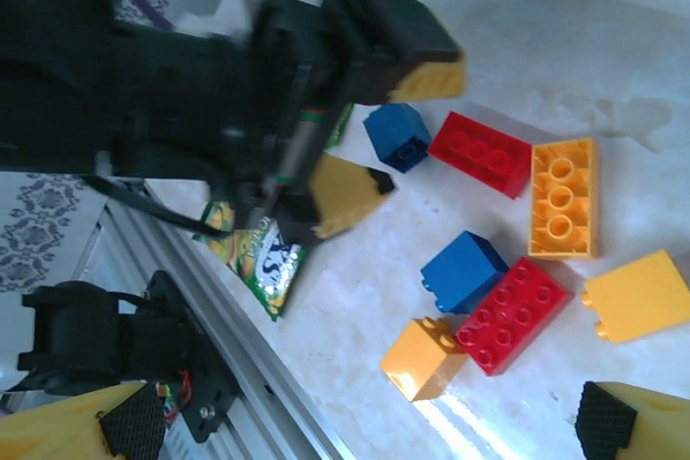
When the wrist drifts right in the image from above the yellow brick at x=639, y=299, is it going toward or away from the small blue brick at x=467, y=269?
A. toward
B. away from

B

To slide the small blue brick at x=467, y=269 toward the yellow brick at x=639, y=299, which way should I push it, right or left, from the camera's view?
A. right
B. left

A

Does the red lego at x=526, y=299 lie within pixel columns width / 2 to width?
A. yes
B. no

A

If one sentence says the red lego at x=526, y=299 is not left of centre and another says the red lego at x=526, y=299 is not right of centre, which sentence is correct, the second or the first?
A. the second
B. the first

B

